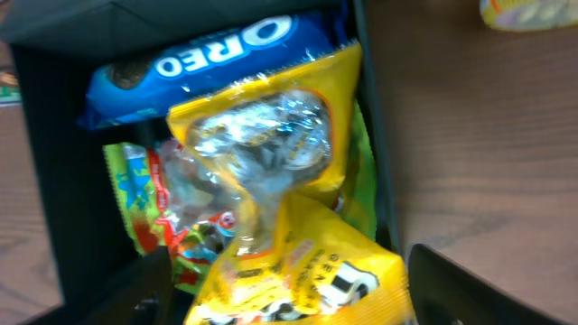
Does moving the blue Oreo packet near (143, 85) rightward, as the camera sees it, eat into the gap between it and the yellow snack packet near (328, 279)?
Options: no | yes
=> yes
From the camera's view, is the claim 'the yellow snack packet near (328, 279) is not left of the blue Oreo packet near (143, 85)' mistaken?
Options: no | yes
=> no
